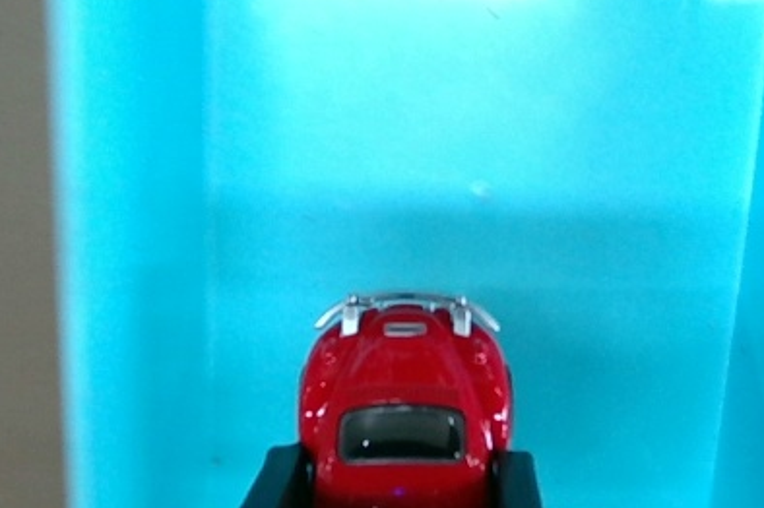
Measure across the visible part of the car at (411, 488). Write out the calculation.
Actual span ≈ 3.4 cm
Endpoints: (313, 488), (491, 488)
Span in the image = 491 − 313 = 178 px
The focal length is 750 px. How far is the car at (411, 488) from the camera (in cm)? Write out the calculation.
Depth = focal length × actual span ÷ span in the image = 750 × 3.4 ÷ 178 = 14.3 cm
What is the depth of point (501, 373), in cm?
16.2
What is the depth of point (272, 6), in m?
0.286
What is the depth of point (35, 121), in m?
0.291
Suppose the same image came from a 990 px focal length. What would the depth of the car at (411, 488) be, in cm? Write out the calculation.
Depth = focal length × actual span ÷ span in the image = 990 × 3.4 ÷ 178 = 18.9 cm
